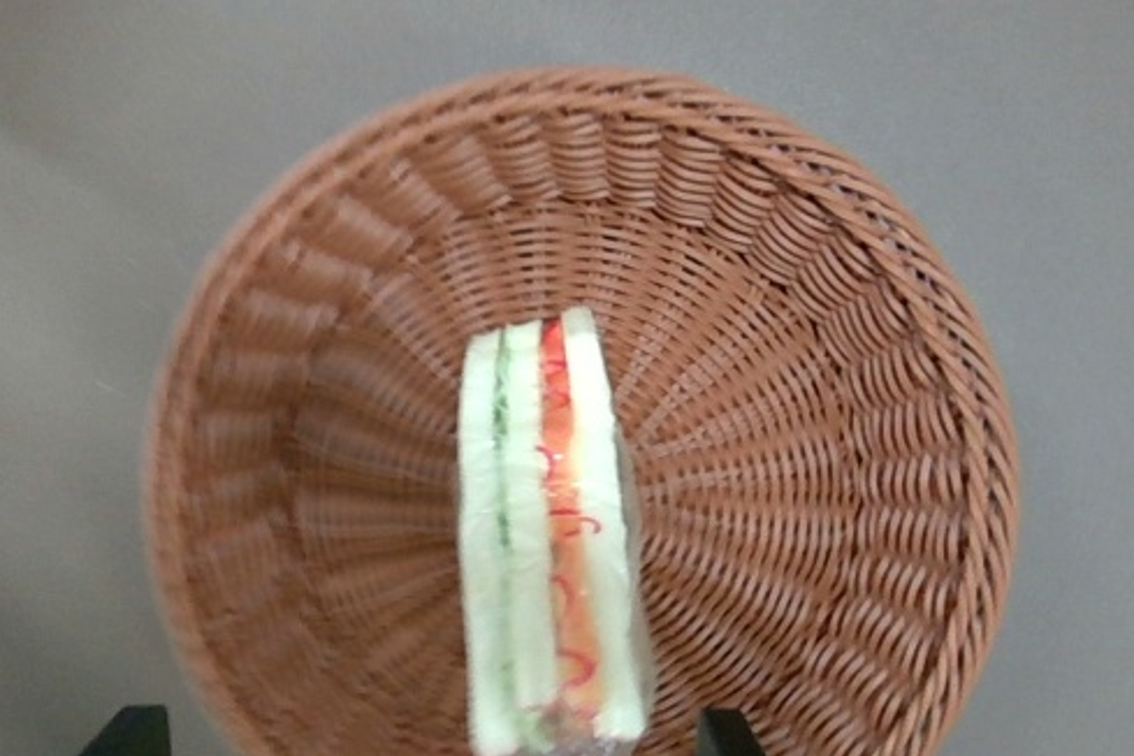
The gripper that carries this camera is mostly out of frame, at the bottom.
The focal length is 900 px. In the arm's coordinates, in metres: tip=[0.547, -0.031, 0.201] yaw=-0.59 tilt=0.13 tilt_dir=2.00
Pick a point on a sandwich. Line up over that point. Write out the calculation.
Sandwich: at (555, 548)
Spot straight below the gripper: (498, 586)
Offset right in the picture ≈ 0.016 m
Offset up in the picture ≈ 0.010 m
Picture right, in the arm's axes = (cos(yaw), sin(yaw)) = (cos(-0.59), sin(-0.59)) = (0.831, -0.556)
Picture up, in the arm's axes = (-sin(yaw), cos(yaw)) = (0.556, 0.831)
Move = offset right × picture right + offset up × picture up = 0.016 × (0.831, -0.556) + 0.010 × (0.556, 0.831) = (0.019, -0.001) m
Target = tip + move = (0.547, -0.031) + (0.019, -0.001) = (0.566, -0.032) m
Length of the move = √(0.019² + (-0.001)²) = 0.019 m
Lined up before the move (within 0.02 m)? 0.019 < 0.02, so yes
